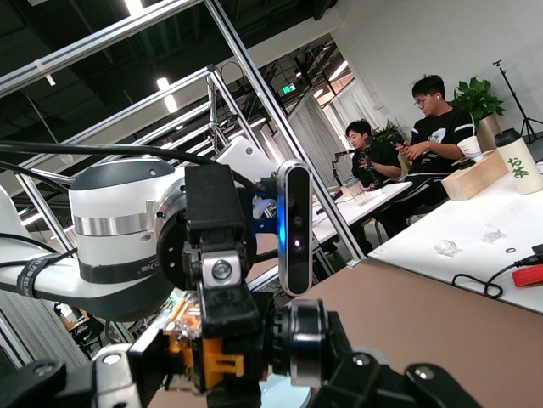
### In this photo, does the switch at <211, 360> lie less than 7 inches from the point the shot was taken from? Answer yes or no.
Yes.

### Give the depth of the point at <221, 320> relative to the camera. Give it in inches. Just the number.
4.5

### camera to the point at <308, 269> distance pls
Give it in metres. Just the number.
0.218

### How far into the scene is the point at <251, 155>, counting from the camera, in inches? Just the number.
10.5

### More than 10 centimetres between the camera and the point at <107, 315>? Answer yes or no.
Yes.

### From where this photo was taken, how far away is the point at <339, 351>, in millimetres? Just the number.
119

